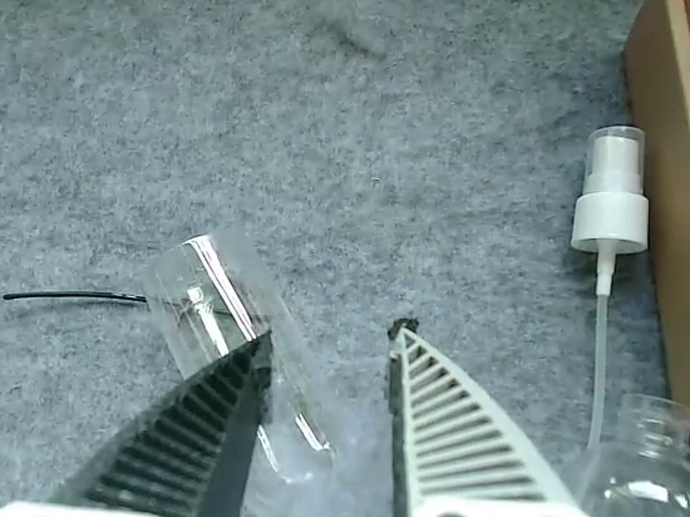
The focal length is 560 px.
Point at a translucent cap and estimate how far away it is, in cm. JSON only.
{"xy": [616, 148], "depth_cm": 19.2}
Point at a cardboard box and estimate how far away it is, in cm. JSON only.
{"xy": [658, 45], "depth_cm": 19.0}
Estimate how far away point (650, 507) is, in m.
0.177
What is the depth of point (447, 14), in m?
0.243
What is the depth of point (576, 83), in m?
0.224
